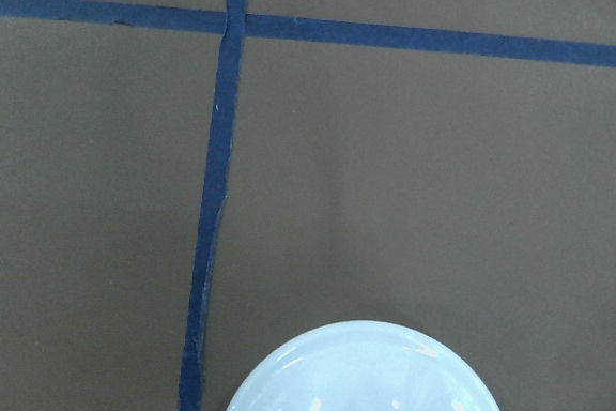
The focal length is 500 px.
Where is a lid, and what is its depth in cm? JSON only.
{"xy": [364, 404], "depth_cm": 18.6}
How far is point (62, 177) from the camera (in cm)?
20.3
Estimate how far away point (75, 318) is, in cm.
19.7
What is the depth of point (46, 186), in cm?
20.2
